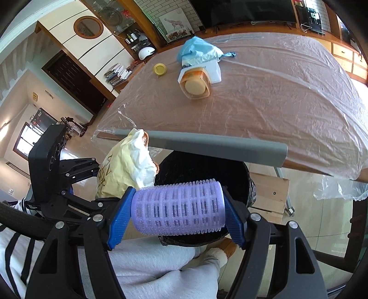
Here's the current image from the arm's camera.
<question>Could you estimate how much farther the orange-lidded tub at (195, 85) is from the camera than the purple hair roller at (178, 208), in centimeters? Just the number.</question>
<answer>10.8</answer>
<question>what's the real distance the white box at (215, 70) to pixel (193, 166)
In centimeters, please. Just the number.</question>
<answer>23.5</answer>
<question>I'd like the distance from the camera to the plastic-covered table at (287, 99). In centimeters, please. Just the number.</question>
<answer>14.4</answer>
